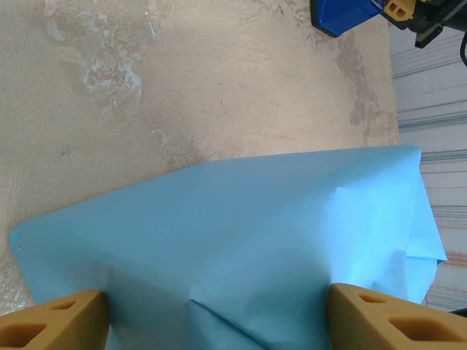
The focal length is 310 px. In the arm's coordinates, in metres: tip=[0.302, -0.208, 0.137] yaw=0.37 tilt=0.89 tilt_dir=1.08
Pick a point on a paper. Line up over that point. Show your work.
Paper: at (261, 229)
Going straight down, the gripper lands at: (213, 300)
Gap right in the image: about 0.003 m
Gap up in the image: about 0.022 m
Image right, in the arm's axes = (cos(yaw), sin(yaw)) = (cos(0.37), sin(0.37)) = (0.932, 0.362)
Image up, in the arm's axes = (-sin(yaw), cos(yaw)) = (-0.362, 0.932)
Move = gap right * image right + gap up * image up = 0.003 * (0.932, 0.362) + 0.022 * (-0.362, 0.932) = (-0.005, 0.022) m
Target = tip + move = (0.302, -0.208) + (-0.005, 0.022) = (0.297, -0.186) m
Distance to move = sqrt((-0.005)^2 + 0.022^2) = 0.023 m
Already lined up (within 0.02 m)? 0.023 >= 0.02, so no
